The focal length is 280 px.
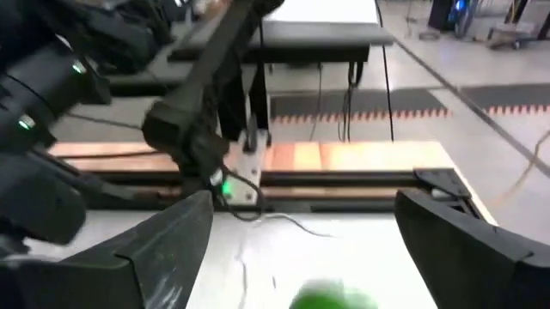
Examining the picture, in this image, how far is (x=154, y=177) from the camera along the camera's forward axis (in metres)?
0.47

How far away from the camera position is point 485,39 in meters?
4.33

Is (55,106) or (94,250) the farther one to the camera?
(55,106)

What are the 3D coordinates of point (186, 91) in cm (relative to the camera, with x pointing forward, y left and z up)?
(33.6, 10.9, 7.8)

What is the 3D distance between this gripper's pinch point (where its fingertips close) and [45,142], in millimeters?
202

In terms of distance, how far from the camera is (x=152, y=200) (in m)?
0.42

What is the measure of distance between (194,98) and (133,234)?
0.28 metres

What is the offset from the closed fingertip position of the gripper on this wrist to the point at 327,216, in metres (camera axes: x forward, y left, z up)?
(0.296, -0.065, -0.070)

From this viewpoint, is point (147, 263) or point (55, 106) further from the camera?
point (55, 106)

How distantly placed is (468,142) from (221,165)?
7.850 ft

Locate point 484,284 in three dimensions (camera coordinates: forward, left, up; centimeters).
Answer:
(6.6, -5.0, -3.1)

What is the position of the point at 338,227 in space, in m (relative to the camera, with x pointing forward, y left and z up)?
(0.390, -0.087, -0.100)

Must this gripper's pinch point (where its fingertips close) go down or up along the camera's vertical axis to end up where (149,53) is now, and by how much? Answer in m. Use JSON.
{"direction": "up", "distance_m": 0.109}

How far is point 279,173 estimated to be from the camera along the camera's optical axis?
45.6cm

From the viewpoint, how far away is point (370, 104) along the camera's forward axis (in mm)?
2750

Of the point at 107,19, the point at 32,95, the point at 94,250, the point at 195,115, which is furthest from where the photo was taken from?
the point at 195,115

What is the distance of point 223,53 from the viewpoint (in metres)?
0.36

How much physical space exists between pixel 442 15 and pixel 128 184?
573.1cm

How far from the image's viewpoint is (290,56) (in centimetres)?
71.7

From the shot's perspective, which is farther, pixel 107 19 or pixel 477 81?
pixel 477 81

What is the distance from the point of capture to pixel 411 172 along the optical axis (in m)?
0.44

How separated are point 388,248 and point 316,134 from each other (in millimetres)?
1923

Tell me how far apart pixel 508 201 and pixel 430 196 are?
1706 millimetres

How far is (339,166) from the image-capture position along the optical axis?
0.48 meters

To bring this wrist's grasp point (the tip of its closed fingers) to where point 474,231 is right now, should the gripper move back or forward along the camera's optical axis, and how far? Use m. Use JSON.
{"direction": "back", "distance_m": 0.039}

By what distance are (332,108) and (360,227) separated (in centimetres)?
231.4

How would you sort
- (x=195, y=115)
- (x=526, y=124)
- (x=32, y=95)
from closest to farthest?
(x=32, y=95) → (x=195, y=115) → (x=526, y=124)
